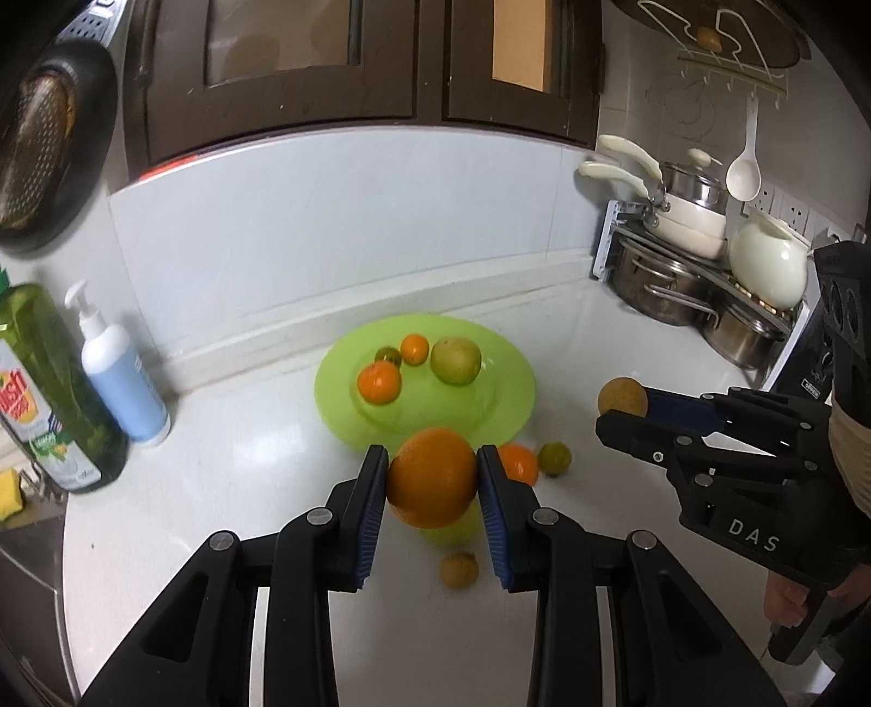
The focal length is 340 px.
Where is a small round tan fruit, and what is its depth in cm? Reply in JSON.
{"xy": [461, 565], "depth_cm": 18.9}
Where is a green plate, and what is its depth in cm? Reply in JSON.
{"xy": [488, 411], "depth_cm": 31.5}
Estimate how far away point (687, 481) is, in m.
0.088
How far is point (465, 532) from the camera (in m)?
0.201
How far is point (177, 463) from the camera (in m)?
0.254
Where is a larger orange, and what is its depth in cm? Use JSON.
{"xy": [434, 472], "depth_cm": 10.5}
